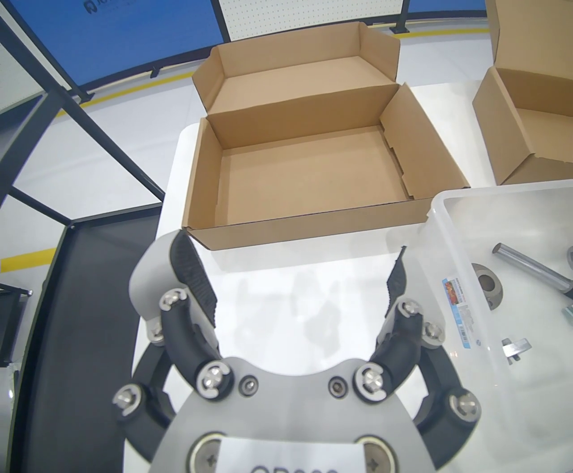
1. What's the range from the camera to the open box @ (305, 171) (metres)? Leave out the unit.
0.344
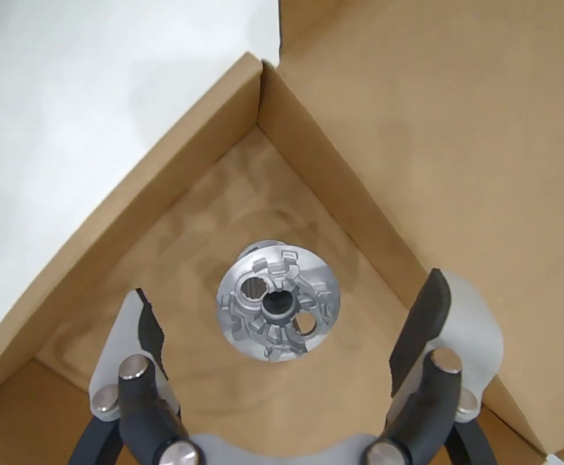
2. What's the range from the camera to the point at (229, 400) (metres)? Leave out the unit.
0.208
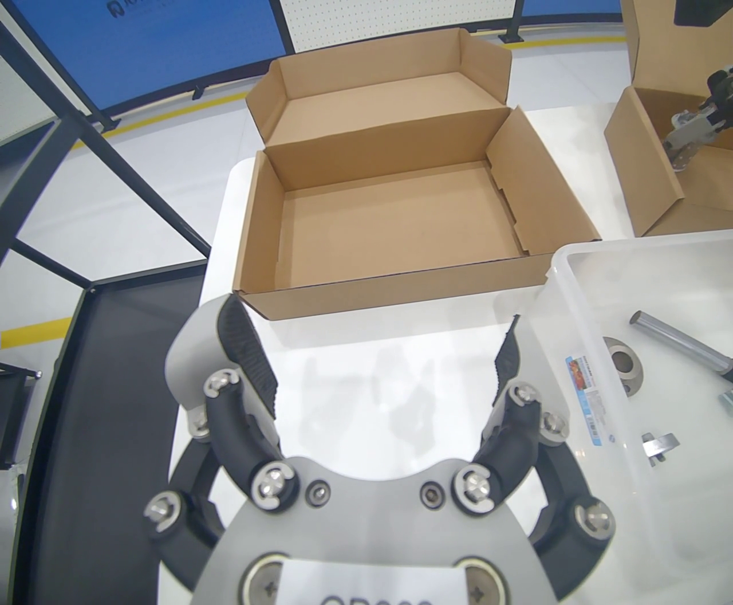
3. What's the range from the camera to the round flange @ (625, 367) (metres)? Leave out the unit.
0.224
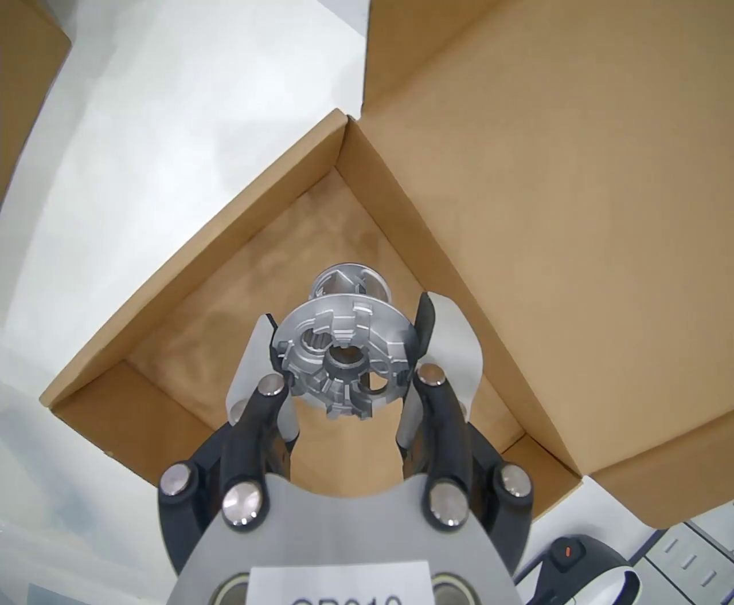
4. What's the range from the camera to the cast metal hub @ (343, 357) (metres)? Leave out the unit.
0.115
